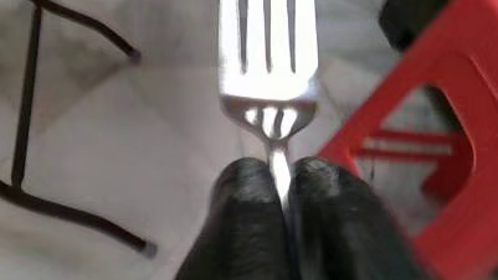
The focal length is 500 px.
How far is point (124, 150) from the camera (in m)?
0.874
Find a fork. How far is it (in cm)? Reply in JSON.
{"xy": [276, 31], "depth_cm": 12.2}
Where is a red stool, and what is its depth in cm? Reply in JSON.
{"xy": [483, 143], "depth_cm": 54.4}
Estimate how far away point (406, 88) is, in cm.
68.4
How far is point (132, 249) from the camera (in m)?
0.789
